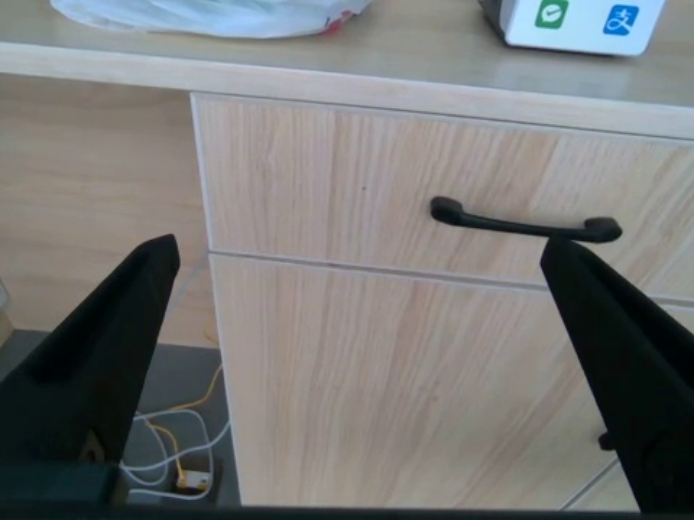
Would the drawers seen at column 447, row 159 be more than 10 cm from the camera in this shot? Yes
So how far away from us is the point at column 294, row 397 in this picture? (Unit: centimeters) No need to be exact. Its depth is about 53 cm.
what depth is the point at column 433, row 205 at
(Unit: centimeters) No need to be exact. I'd say 35 cm.
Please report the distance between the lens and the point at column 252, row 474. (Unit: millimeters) Depth: 684 mm.
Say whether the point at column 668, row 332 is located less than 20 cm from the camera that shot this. Yes
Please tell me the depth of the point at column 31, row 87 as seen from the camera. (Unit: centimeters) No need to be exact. Approximately 84 cm.
